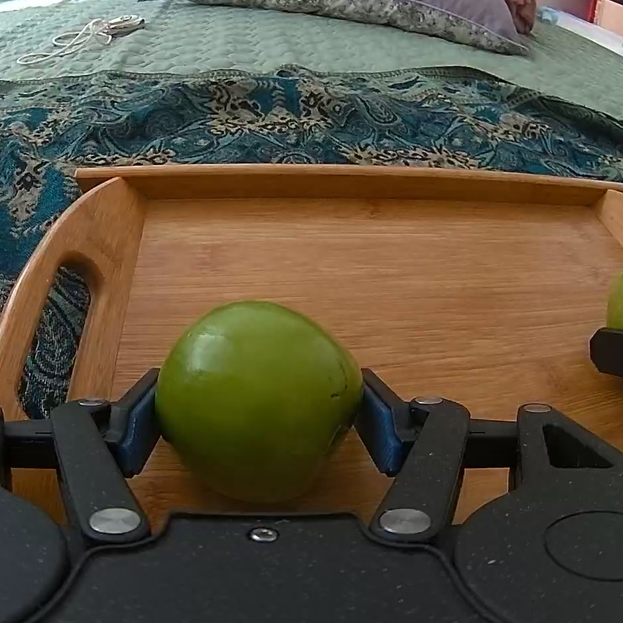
11 cm wide hole, the green fruit pass or not
Options: No | Yes
Answer: Yes
Camera-wise, the green fruit or the wooden tray, which is closer?
Options: the wooden tray | the green fruit
Answer: the green fruit
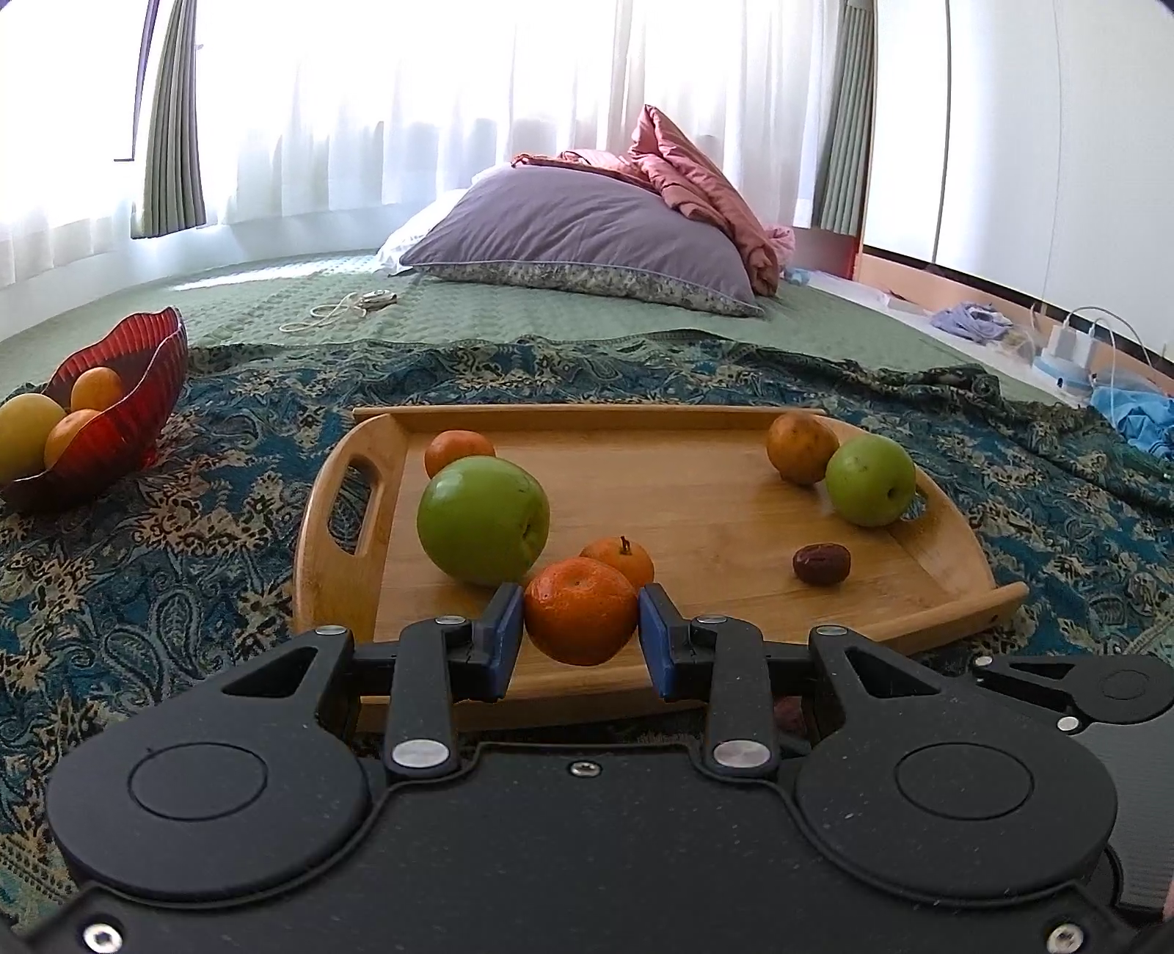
Camera-wise, the brownish fruit or the red date, which is closer?
Options: the red date | the brownish fruit
Answer: the red date
